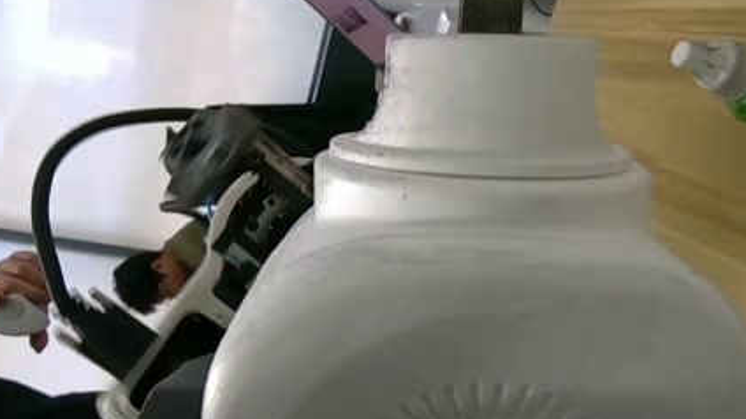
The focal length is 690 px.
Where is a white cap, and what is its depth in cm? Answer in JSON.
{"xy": [727, 69], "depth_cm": 34.3}
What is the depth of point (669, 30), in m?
0.482
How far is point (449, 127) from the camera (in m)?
0.066
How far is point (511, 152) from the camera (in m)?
0.065
